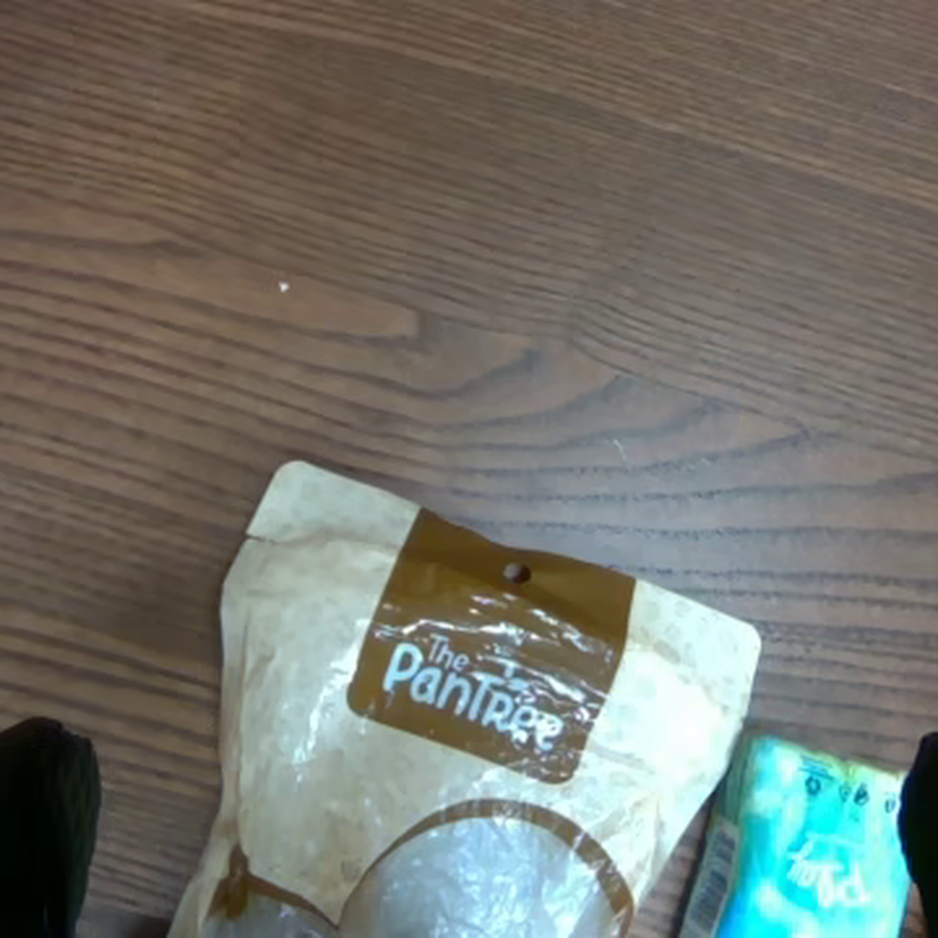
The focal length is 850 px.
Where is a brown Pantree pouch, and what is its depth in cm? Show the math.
Pixel: (485, 694)
Opposite edges: (222, 694), (670, 851)
Size in pixels = √((670 - 222)² + (851 - 694)²) = 475 px
Physical size ≈ 13.3 cm
Depth = focal length × physical size / size in pixels = 850 × 13.3 / 475 = 23.8 cm
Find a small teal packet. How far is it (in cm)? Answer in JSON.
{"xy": [806, 876], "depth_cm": 22.9}
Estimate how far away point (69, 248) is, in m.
0.264
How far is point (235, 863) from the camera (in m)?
0.209
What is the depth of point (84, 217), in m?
0.266
